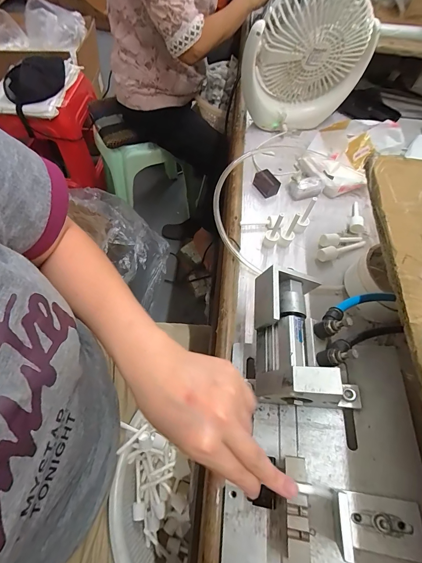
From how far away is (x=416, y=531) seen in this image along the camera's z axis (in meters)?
0.241

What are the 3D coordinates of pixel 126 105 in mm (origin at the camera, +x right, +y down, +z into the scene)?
(-245, -508, 835)

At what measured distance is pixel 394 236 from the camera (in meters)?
0.283

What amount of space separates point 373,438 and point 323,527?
8.3cm

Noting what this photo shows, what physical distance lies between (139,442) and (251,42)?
0.630 metres

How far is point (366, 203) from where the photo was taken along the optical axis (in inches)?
19.68

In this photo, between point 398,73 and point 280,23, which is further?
point 398,73

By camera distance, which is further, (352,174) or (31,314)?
(352,174)

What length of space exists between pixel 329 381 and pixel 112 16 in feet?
2.997

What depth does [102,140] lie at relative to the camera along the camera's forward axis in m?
0.931

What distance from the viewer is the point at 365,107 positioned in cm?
61.1

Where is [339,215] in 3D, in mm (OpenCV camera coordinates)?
(199, -105, 484)

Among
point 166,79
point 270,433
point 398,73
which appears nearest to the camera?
point 270,433

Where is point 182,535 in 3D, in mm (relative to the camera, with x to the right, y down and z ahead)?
(-47, 390, 476)

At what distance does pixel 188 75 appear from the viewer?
801 mm

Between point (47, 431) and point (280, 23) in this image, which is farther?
point (280, 23)

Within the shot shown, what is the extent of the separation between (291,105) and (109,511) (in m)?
0.709

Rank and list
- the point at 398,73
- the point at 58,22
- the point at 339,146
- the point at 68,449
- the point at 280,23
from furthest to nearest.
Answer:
the point at 58,22
the point at 398,73
the point at 339,146
the point at 280,23
the point at 68,449

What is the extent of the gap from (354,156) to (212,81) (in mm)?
632

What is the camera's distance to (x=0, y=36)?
117.1 centimetres

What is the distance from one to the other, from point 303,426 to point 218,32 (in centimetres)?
100.7

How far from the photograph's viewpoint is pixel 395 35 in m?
0.518

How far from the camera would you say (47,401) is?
0.698 ft
